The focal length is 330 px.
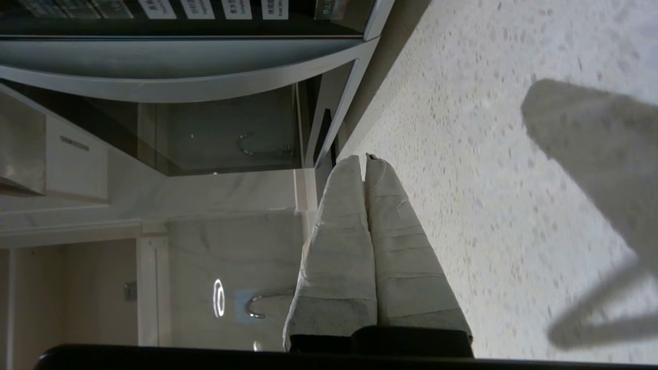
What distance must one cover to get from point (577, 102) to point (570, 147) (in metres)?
0.01

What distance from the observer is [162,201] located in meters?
1.27

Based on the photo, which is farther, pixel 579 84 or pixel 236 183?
pixel 236 183

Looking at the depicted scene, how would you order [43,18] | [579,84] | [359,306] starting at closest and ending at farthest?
[359,306] < [579,84] < [43,18]

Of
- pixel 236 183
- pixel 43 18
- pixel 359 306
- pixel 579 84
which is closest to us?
pixel 359 306

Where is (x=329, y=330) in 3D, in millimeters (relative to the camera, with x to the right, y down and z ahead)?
(0, 31, 70)

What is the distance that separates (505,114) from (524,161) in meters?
0.02

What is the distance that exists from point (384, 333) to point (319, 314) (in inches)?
0.57

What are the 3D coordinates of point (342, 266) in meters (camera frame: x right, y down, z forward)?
(0.003, 0.019, 0.079)

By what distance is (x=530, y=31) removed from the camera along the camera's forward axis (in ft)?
0.37

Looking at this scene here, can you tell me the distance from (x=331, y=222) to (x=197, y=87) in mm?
155

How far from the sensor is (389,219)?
8.9 cm

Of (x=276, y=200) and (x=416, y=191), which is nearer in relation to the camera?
(x=416, y=191)

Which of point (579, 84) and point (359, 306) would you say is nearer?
point (359, 306)

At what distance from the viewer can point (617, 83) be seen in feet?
0.29

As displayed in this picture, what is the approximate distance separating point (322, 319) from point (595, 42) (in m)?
0.10

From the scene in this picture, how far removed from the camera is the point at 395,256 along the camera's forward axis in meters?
0.08

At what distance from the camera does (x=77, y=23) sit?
0.18 metres

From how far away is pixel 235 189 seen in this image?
52.91 inches

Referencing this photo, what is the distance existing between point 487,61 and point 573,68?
0.141 feet

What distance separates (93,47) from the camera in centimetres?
18.6

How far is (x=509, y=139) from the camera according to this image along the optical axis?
0.13 meters

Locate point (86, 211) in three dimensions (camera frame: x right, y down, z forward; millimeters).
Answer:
(-955, 102, 1278)
